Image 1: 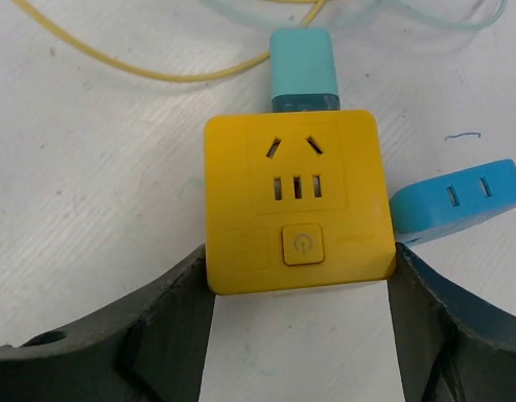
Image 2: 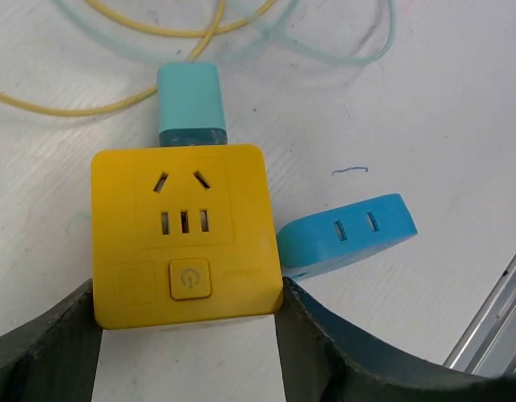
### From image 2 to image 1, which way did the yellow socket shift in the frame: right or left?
Right

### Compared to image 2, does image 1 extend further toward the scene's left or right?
Left

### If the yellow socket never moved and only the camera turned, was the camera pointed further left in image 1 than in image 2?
Yes

